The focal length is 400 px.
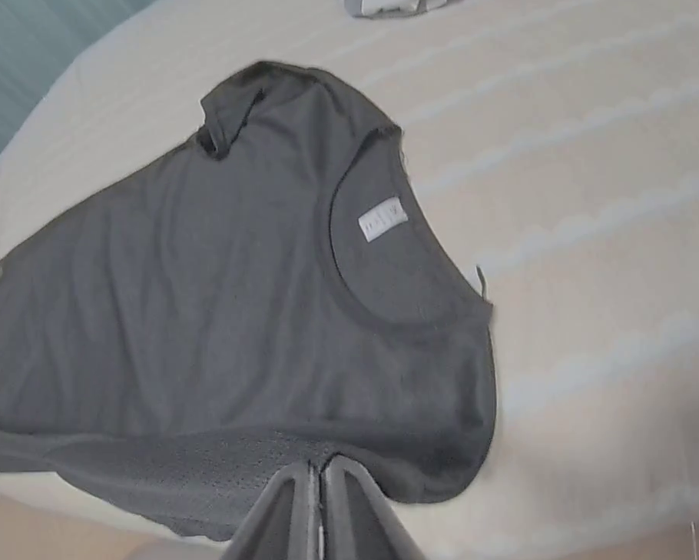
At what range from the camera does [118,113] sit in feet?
1.935

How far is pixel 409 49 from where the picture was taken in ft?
1.183

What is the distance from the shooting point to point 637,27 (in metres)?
0.268

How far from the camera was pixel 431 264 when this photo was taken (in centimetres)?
24.0

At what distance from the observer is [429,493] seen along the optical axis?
0.568 feet

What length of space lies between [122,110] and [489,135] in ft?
2.027

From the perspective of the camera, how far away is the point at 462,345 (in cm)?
20.9

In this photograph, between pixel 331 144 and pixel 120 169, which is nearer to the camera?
pixel 331 144

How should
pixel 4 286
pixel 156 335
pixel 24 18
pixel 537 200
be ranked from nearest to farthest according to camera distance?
pixel 537 200, pixel 156 335, pixel 4 286, pixel 24 18

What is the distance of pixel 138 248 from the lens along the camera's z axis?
359mm

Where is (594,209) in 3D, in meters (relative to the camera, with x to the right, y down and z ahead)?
(0.147, -0.040, 0.217)

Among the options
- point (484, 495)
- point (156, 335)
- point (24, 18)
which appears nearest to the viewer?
point (484, 495)

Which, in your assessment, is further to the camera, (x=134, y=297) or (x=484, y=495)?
(x=134, y=297)

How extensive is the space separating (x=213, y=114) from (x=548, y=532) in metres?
0.463

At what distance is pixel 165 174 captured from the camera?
1.340 feet

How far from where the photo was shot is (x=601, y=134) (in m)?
0.238

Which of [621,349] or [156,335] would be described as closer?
[621,349]

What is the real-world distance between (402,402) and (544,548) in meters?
0.104

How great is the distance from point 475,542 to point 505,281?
0.137m

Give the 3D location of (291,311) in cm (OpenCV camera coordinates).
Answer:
(-3.8, 2.1, 26.0)

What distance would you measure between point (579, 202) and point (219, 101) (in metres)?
0.384

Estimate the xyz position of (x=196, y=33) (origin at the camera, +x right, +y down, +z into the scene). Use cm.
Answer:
(-29.0, -47.6, 65.0)

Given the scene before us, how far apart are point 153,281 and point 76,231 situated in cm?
20.7
